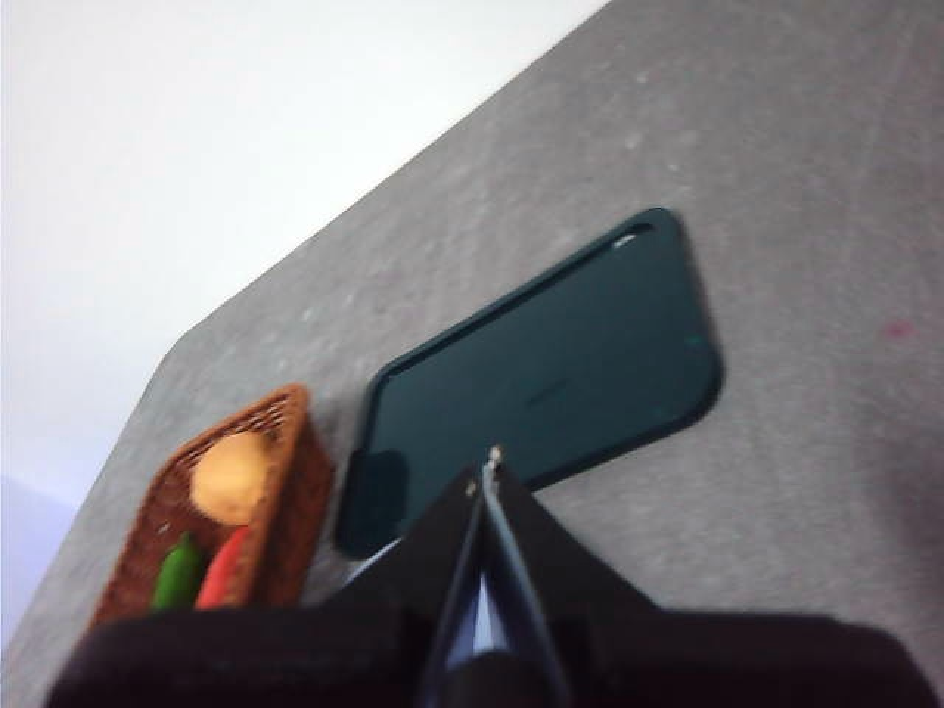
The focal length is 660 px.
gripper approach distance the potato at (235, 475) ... 11 inches
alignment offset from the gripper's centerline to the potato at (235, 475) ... Left 7 inches, down 7 inches
